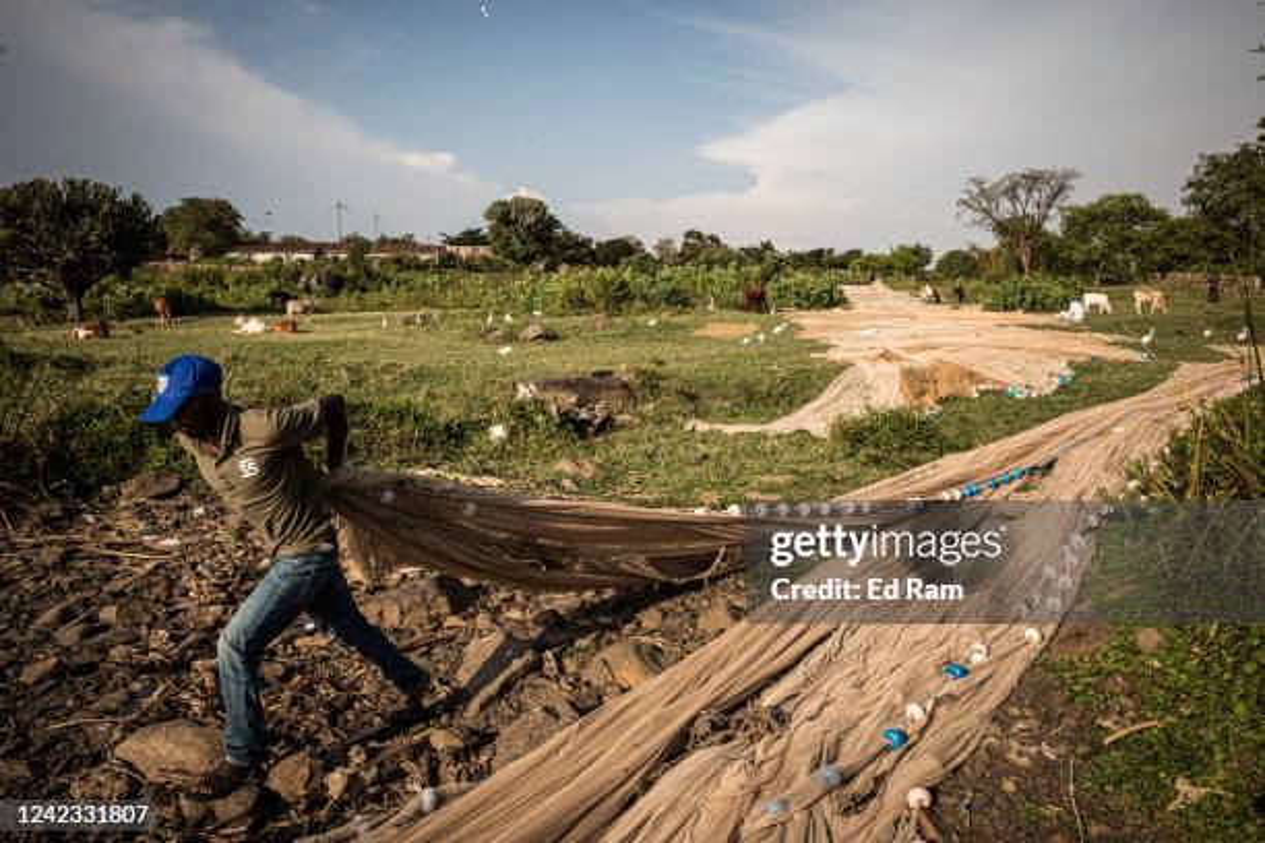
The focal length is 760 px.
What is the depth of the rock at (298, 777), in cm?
295.9
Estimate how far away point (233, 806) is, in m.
2.79
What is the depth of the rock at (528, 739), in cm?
321.1
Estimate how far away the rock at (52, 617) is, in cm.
404.3
